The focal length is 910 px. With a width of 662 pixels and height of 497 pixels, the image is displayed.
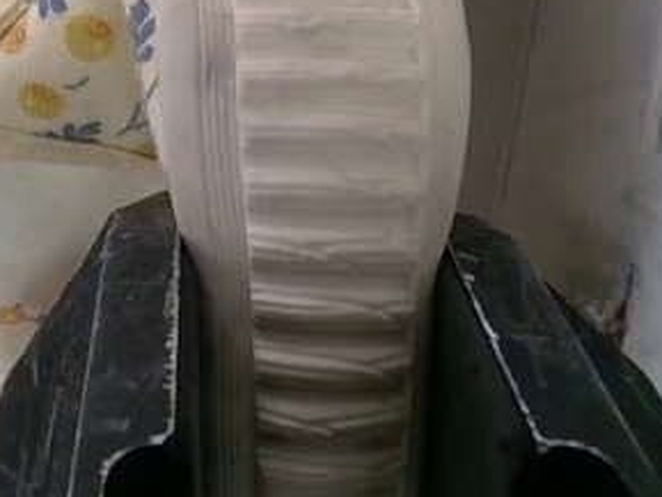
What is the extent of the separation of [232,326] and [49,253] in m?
0.062

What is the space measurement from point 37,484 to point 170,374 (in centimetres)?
1.1

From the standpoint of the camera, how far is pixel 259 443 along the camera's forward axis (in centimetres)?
8.0

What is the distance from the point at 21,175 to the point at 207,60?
0.207 feet

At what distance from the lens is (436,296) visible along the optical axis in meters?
0.079

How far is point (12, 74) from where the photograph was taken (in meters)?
0.099

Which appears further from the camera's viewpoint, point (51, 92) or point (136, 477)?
point (51, 92)

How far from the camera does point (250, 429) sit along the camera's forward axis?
0.079 meters

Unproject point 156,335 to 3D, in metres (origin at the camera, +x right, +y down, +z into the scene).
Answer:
(-0.013, 0.006, 0.065)

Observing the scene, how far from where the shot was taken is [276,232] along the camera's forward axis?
0.242 ft

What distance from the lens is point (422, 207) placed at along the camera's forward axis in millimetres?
75

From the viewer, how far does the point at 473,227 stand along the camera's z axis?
82 millimetres

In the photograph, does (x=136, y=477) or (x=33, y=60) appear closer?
(x=136, y=477)

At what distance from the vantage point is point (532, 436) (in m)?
0.065

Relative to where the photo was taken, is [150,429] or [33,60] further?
[33,60]

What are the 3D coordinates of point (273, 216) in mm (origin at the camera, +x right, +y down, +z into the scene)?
(-5, -3, 73)

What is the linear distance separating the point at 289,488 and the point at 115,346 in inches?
1.02

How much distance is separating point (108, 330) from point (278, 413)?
0.019 metres

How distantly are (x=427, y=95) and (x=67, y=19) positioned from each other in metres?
0.040

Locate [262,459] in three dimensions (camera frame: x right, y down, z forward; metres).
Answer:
(-0.006, 0.018, 0.081)

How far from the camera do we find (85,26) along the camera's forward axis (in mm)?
90
